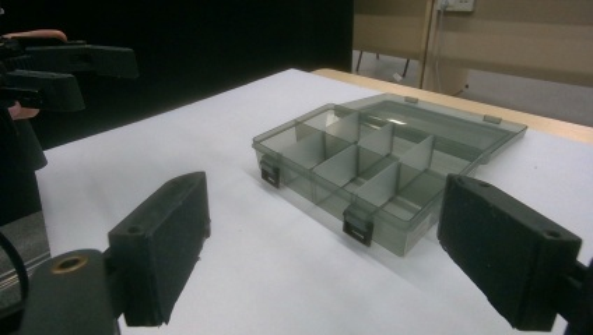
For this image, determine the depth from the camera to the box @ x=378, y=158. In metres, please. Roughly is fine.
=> About 0.29 m
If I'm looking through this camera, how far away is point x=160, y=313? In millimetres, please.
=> About 61 mm
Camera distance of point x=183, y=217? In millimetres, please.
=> About 70 mm
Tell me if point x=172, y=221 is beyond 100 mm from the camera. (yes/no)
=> No
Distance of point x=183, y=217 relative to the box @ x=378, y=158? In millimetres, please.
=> About 248 mm
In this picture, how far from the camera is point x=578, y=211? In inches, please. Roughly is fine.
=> About 10 in
